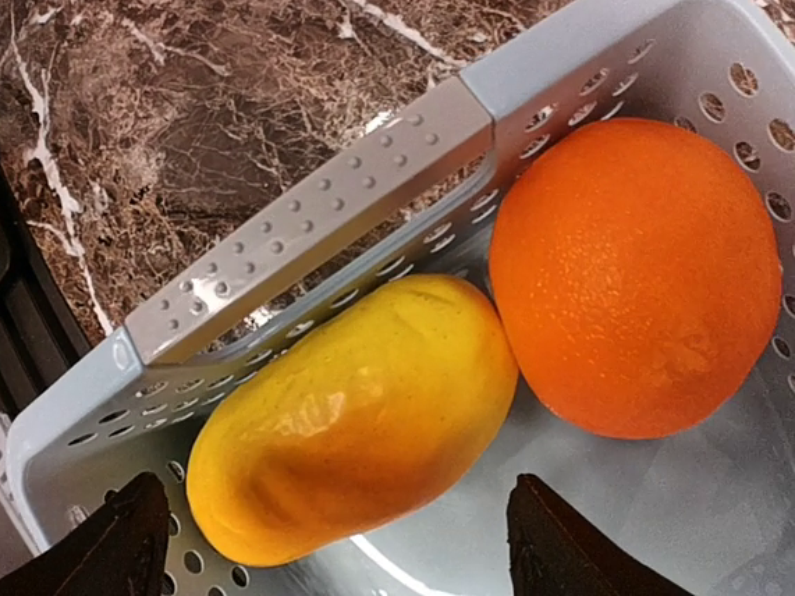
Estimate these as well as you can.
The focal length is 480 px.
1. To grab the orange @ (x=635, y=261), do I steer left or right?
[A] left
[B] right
[B] right
